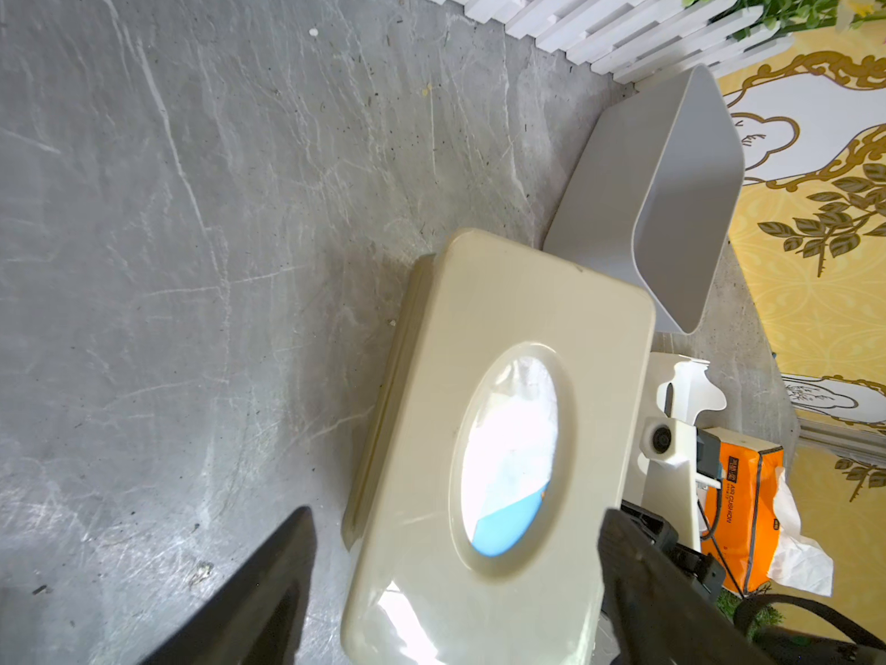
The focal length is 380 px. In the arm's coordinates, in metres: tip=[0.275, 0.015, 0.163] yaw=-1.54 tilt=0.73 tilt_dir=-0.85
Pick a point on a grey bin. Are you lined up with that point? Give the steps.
Grey bin: at (665, 241)
Going straight down, the gripper lands at: (300, 400)
Offset right in the image: about 0.345 m
Offset up in the image: about 0.111 m
Image right, in the arm's axes = (cos(yaw), sin(yaw)) = (cos(-1.54), sin(-1.54)) = (0.031, -1.000)
Image up, in the arm's axes = (-sin(yaw), cos(yaw)) = (1.000, 0.031)
Move = offset right * image right + offset up * image up = 0.345 * (0.031, -1.000) + 0.111 * (1.000, 0.031) = (0.122, -0.342) m
Goal = tip + move = (0.275, 0.015) + (0.122, -0.342) = (0.397, -0.327) m
Distance to move = sqrt(0.122^2 + (-0.342)^2) = 0.363 m
Lined up (within 0.02 m)? 0.363 >= 0.02, so no
